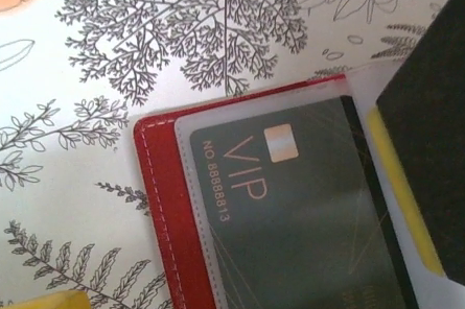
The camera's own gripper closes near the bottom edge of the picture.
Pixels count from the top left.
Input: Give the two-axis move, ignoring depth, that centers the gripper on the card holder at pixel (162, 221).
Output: 1.5 inches to the left; 0.1 inches up
